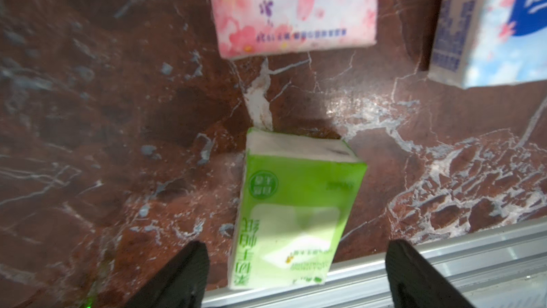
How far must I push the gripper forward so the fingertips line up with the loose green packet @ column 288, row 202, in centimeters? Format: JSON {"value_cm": 1}
